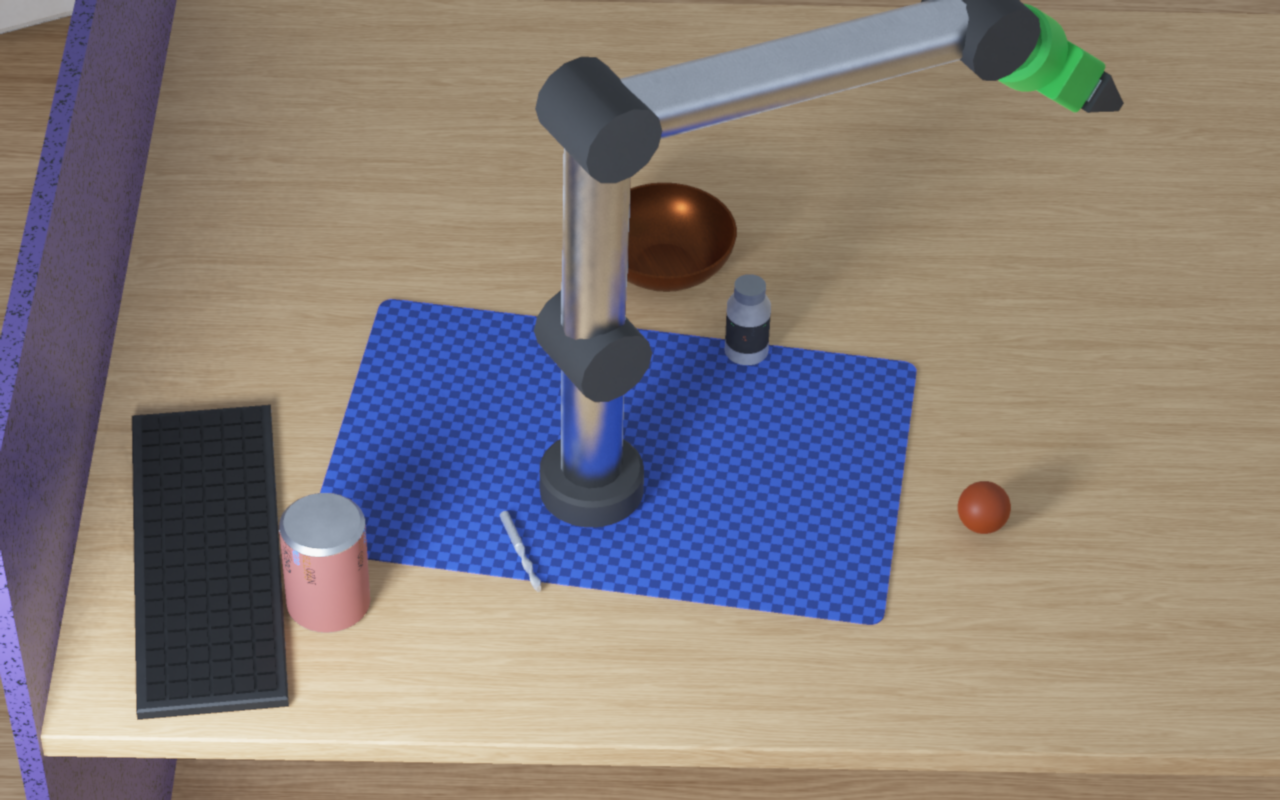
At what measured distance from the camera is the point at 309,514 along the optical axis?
2645 mm

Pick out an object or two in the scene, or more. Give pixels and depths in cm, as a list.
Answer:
- bowl [677, 236]: 305.9 cm

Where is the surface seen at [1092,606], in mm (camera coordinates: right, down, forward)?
(405, 185, 2732)

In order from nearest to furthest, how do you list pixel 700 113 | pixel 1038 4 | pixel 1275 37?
pixel 700 113 < pixel 1275 37 < pixel 1038 4

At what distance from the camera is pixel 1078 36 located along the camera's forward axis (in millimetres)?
3304

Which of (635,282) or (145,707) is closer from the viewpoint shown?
(145,707)

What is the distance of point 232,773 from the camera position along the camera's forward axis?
341.2cm

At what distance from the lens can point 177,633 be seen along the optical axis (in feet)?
8.76

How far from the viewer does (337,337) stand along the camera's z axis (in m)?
2.96

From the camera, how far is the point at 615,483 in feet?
9.11

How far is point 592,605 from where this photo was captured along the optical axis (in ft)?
8.93

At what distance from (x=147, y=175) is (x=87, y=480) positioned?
429mm

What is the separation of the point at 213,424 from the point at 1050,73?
32.90 inches

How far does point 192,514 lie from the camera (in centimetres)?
276.9

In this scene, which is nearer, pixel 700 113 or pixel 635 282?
pixel 700 113

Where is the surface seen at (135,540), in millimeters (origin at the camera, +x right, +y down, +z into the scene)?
(-454, 127, 2749)

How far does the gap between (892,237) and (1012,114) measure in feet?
0.78

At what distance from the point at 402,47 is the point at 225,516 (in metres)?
0.71
